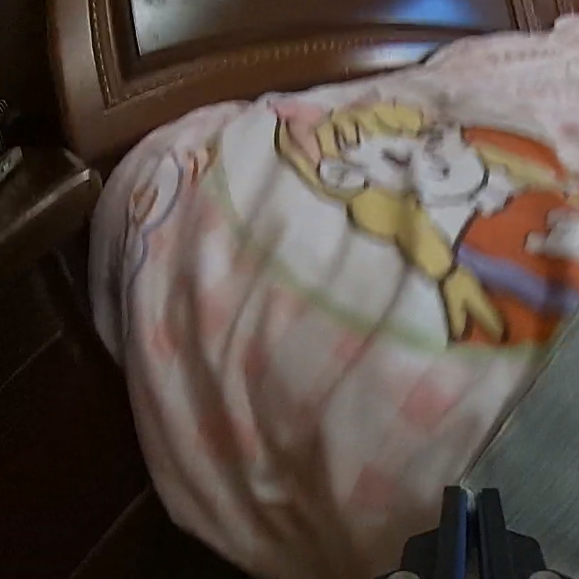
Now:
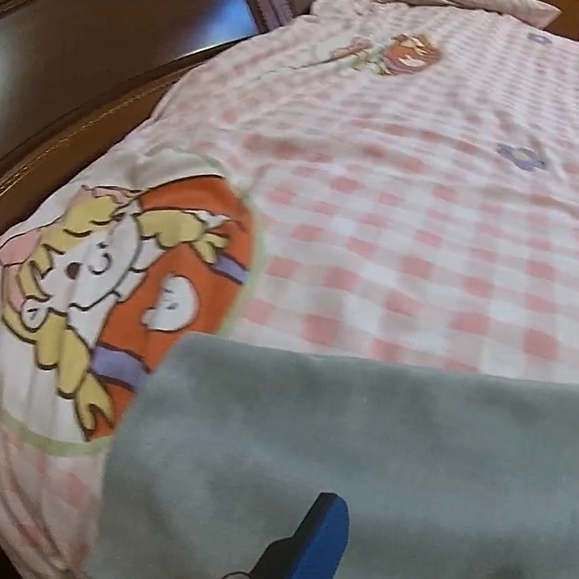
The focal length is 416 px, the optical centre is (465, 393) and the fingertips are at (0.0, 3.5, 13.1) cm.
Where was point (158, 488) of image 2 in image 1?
out of view
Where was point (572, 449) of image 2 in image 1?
out of view
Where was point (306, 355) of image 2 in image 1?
out of view
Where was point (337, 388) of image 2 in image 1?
out of view
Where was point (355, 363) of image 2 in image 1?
out of view
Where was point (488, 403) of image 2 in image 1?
out of view
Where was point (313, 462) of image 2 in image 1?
out of view
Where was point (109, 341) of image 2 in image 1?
[483, 248]
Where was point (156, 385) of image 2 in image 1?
out of view
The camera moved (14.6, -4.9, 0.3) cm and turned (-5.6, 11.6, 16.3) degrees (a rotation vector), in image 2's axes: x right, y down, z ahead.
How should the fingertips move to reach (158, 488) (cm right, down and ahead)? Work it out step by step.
Same point in image 1: out of view, so can't triangulate
Depth by eye: about 13.0 cm
Right of the camera: about -12.2 cm
Down from the camera: about 3.8 cm
Offset = (right, down, depth) - fingertips = (-12.2, 3.8, 13.0) - (0.0, 3.5, 13.1) = (-12.2, 0.3, -0.1) cm
Is that point where the fingertips would close? no
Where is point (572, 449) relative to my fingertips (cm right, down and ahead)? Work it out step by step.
Same point in image 1: out of view, so can't triangulate
Depth by eye: about 17.4 cm
Right of the camera = (x - centre x) * depth / focal length = (572 - 465) * 17.4 / 416 = 4.5 cm
Down from the camera = (y - centre y) * depth / focal length = (449 - 393) * 17.4 / 416 = 2.3 cm
Offset = (right, down, depth) - fingertips = (4.5, 2.3, 17.4) - (0.0, 3.5, 13.1) = (4.5, -1.2, 4.3) cm
Is that point where the fingertips would close? no
